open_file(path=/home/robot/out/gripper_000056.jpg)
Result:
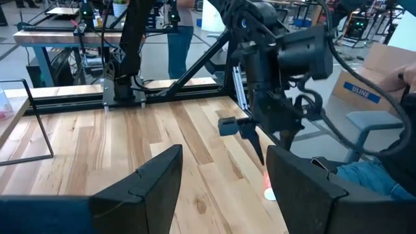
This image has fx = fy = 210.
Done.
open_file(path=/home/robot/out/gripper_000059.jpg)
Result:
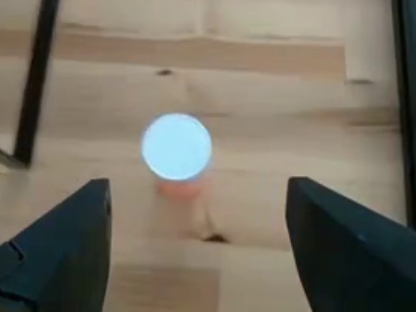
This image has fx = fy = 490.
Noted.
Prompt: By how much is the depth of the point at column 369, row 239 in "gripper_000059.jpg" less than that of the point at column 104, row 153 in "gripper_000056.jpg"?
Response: 15.9 inches

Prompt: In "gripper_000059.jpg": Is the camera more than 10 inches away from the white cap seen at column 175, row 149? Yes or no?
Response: No

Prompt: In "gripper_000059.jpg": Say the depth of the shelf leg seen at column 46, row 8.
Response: Approx. 10.5 inches

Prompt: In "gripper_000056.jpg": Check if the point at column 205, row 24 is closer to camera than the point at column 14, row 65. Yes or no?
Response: No

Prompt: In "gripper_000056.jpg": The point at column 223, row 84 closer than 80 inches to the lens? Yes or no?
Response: Yes

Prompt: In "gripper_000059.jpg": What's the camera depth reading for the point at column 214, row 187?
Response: Approx. 9.7 inches

